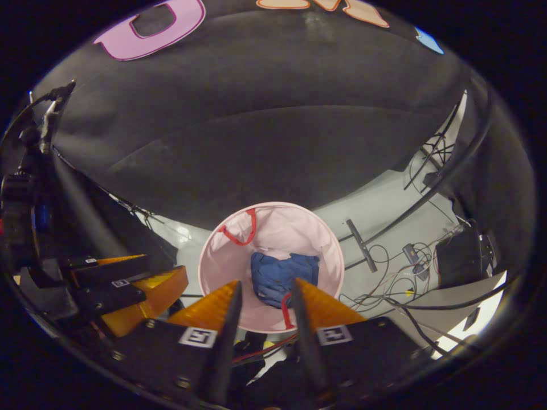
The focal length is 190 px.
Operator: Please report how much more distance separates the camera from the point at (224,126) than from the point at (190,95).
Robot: ~3.7 in
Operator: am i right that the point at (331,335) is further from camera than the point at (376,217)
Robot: No
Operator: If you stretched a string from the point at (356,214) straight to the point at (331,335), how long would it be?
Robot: ~38.9 in
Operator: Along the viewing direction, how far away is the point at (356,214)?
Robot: ~37.2 in
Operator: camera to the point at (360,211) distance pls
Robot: ~37.4 in
